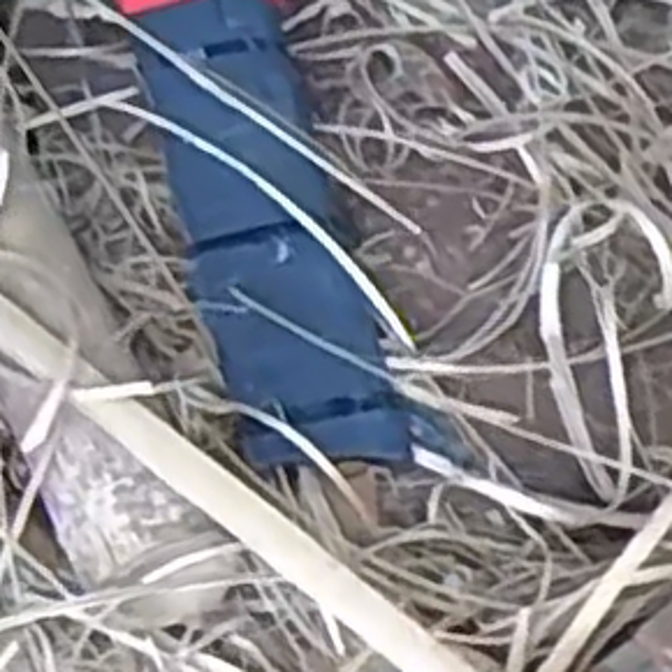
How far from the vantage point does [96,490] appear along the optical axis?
414 millimetres

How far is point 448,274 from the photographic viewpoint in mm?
570

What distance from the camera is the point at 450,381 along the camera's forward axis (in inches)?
20.68

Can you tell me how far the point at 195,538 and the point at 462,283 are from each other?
0.649 ft

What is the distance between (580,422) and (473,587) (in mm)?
91

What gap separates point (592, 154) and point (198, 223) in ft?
0.598

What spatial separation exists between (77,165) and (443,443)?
17.8 centimetres

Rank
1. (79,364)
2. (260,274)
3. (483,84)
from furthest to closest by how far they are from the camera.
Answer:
(483,84) → (260,274) → (79,364)

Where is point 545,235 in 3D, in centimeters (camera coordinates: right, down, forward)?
(7.9, -3.8, 55.5)

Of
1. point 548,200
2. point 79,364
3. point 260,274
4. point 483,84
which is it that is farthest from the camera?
point 483,84

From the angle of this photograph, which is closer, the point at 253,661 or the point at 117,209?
the point at 253,661

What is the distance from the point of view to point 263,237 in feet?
1.696

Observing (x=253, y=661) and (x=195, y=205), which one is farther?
(x=195, y=205)

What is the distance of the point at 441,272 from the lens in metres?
0.571

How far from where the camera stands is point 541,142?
60.7 cm

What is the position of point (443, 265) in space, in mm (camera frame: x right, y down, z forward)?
(42, -27, 572)

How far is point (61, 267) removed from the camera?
466mm

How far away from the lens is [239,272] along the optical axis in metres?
0.509

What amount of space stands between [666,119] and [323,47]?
0.151 m

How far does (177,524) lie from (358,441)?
103 millimetres

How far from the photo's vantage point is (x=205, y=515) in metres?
0.408

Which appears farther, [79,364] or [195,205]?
[195,205]

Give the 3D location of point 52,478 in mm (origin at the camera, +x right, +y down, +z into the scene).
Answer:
(-81, 41, 424)
